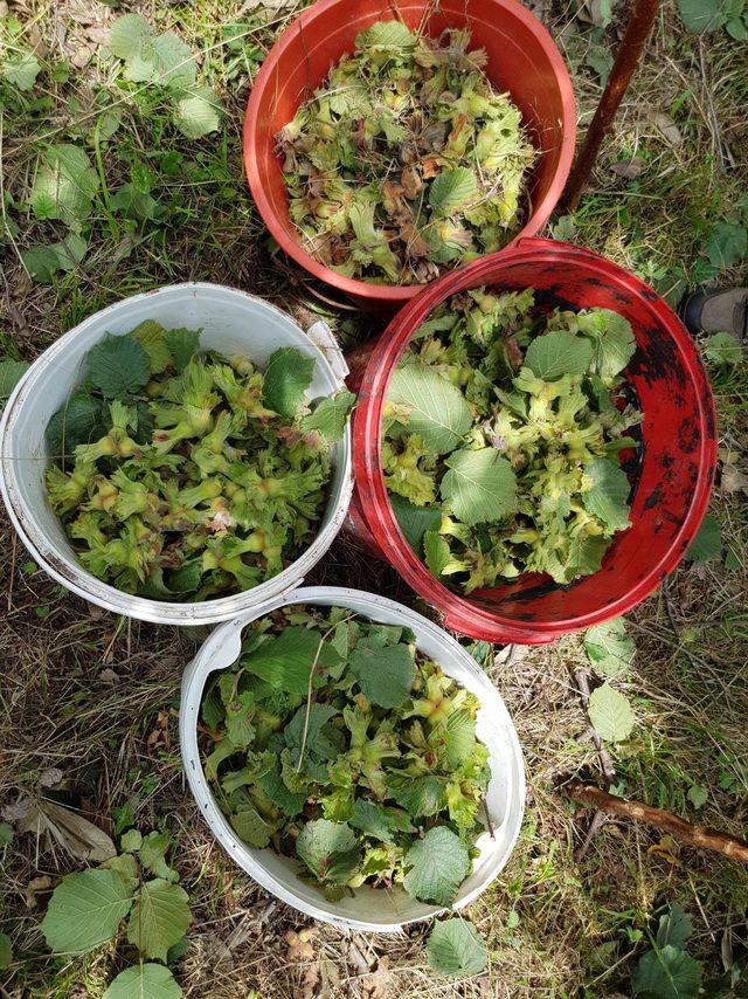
What does the white plastic bucket located at (286, 869) measure across (cm)?
29.0 centimeters
Can I get the width of the red plastic bucket located at (657, 461) (cm)?
30.5 centimeters
For my lab report, what is the width of the red bucket rim located at (374, 470) (cm)?
29.6 centimeters
Report the depth value at the red bucket rim located at (374, 470). Use cm.
76.0 centimeters
